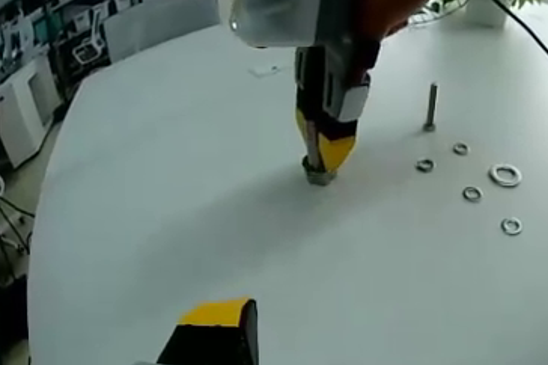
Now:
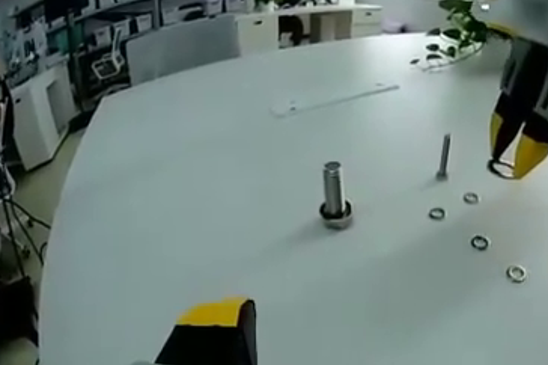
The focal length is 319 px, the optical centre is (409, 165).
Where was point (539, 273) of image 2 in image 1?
[534, 228]
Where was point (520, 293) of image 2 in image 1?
[515, 248]
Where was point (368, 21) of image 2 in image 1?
out of view
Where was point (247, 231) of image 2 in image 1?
[229, 195]
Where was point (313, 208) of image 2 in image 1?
[296, 164]
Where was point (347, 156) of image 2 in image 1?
hidden
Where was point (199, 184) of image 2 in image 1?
[179, 152]
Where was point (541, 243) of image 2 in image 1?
[535, 196]
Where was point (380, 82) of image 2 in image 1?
hidden
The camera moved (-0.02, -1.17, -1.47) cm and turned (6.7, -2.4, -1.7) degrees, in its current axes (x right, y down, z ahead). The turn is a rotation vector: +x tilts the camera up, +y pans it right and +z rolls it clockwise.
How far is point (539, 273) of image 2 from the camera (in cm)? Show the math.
Same point in image 1: (534, 228)
Lens distortion: too large to triangulate
Depth ≈ 27.4 cm
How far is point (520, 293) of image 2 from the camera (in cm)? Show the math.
Same point in image 1: (515, 248)
Lens distortion: too large to triangulate
Depth ≈ 25.6 cm
